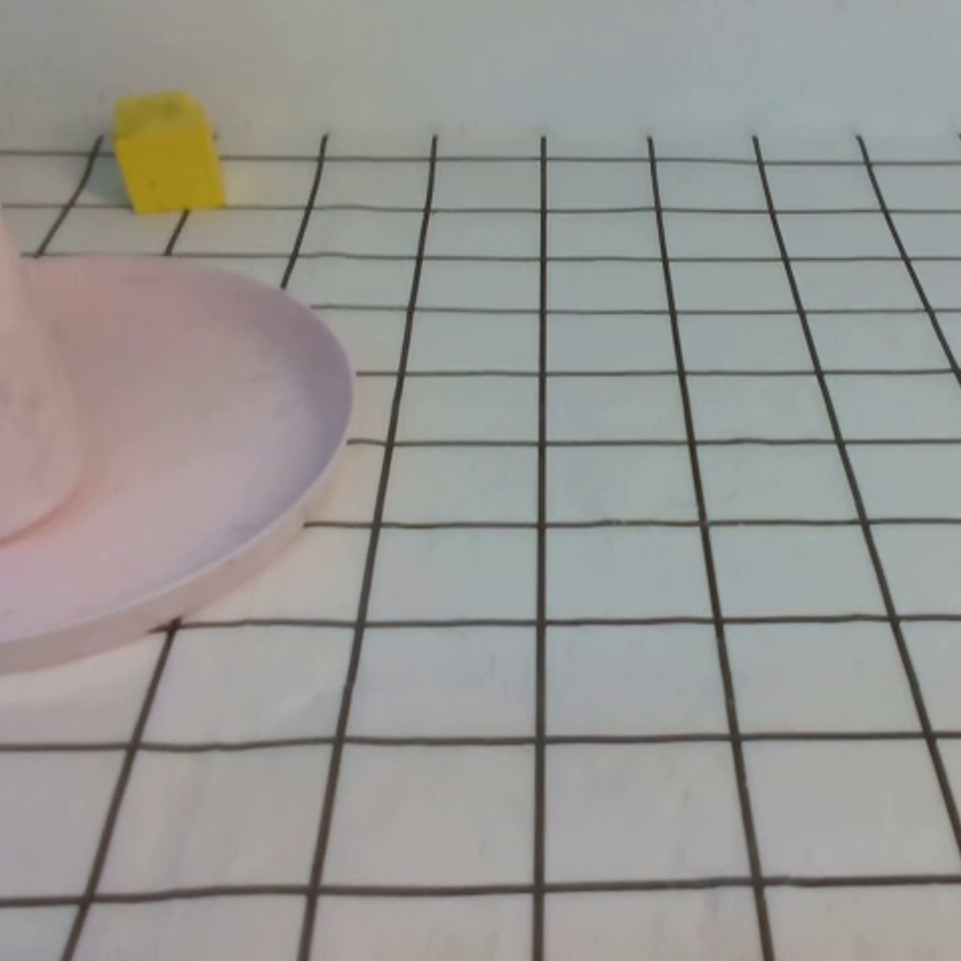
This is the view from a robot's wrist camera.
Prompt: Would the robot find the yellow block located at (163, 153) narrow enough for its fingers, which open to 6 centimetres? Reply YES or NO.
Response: YES

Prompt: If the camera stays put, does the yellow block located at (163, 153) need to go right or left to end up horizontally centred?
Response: right

